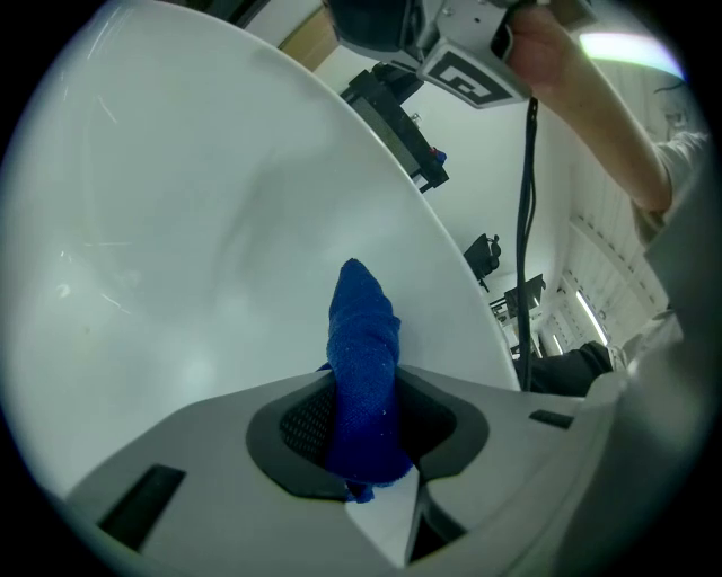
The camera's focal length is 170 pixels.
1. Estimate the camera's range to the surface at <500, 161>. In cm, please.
124.7
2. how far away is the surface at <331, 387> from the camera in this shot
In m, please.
0.084
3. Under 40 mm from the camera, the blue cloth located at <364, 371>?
No
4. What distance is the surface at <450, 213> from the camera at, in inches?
69.6
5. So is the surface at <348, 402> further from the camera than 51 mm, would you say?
Yes
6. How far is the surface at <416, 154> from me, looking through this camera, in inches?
38.2
